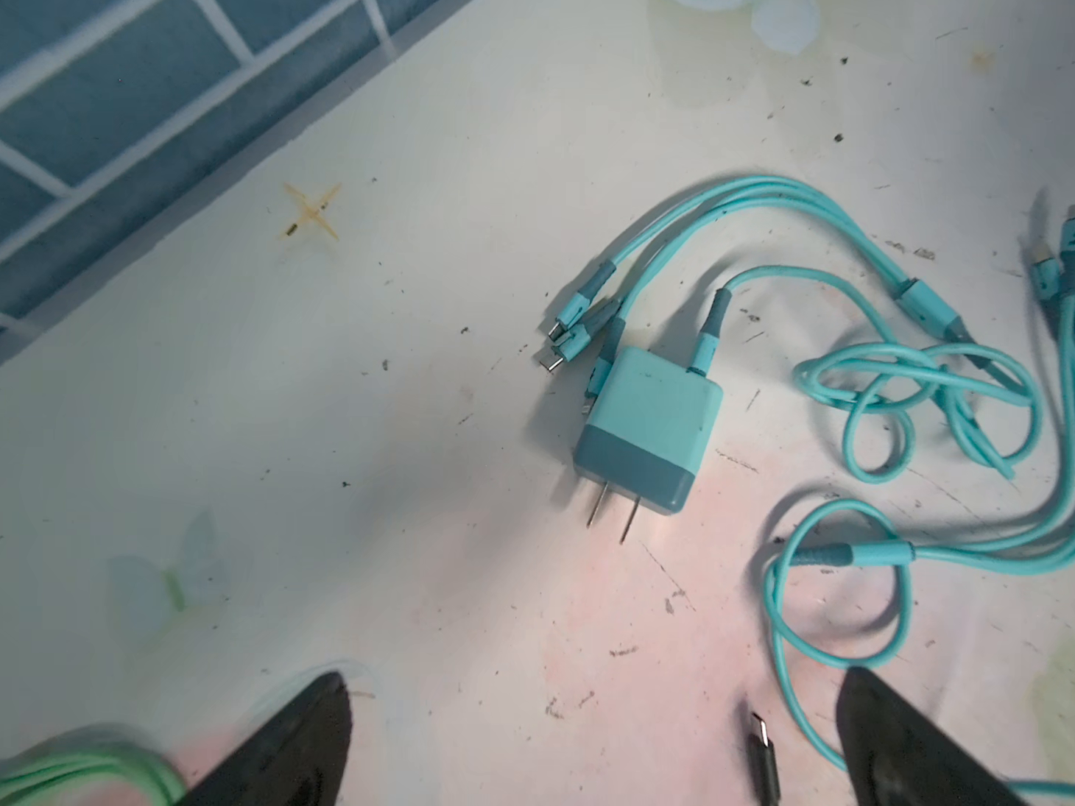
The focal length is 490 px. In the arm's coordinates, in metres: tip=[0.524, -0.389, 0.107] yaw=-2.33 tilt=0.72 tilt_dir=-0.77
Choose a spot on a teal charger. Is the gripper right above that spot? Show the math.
Teal charger: at (647, 442)
Going straight down, the gripper lands at: (582, 621)
Offset right in the picture ≈ 0.022 m
Offset up in the picture ≈ 0.055 m
Picture right, in the arm's axes = (cos(yaw), sin(yaw)) = (cos(-2.33), sin(-2.33)) = (-0.688, -0.725)
Picture up, in the arm's axes = (-sin(yaw), cos(yaw)) = (0.725, -0.688)
Move = offset right × picture right + offset up × picture up = 0.022 × (-0.688, -0.725) + 0.055 × (0.725, -0.688) = (0.025, -0.054) m
Goal = tip + move = (0.524, -0.389) + (0.025, -0.054) = (0.549, -0.443) m
Distance to move = √(0.025² + (-0.054)²) = 0.060 m
Lined up (within 0.02 m)? 0.060 ≥ 0.02, so no
